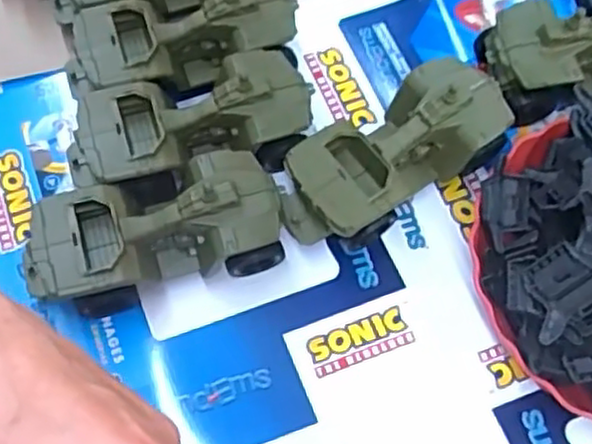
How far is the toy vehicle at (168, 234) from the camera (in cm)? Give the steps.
Edge pixels: (27, 239), (281, 206)
True size ~ 19.0 cm
Size in pixels = sqrt((281 - 27)**2 + (239 - 206)**2) = 256 px
Focal length ~ 710 px
Depth = focal length * true size / size in pixels = 710 * 19.0 / 256 = 52.7 cm
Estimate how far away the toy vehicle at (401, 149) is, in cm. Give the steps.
Edge pixels: (283, 220), (498, 84)
True size ~ 19.6 cm
Size in pixels = sqrt((498 - 283)**2 + (220 - 84)**2) = 254 px
Depth = focal length * true size / size in pixels = 710 * 19.6 / 254 = 54.8 cm
